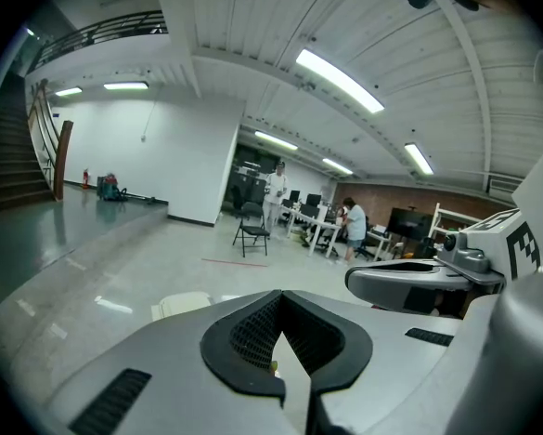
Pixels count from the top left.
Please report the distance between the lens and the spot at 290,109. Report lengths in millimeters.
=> 2519 mm
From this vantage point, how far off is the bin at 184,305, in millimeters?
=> 552 mm
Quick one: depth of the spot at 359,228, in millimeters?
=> 2434 mm
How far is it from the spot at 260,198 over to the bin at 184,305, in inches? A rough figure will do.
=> 201 in
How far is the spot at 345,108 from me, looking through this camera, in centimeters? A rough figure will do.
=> 182 cm
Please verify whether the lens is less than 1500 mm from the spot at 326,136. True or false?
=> False
